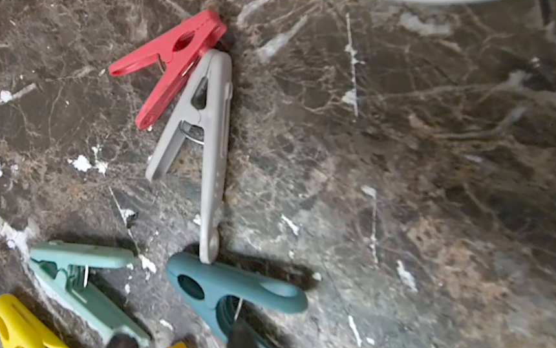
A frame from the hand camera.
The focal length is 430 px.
Measured from the camera, the closer of point 106,209 and the grey peg at 212,139 is the grey peg at 212,139.
Straight-line distance, the red peg at 174,66 to the grey peg at 212,139: 3.2 cm.
The estimated distance from point 529,105 to point 204,118 is 10.5 cm.
